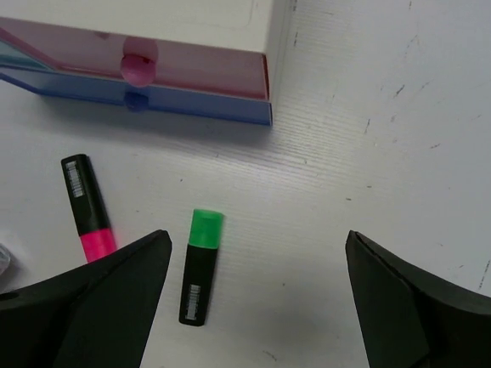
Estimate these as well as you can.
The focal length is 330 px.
- Must the end effector translate rightward to align with the pink drawer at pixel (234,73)?
= no
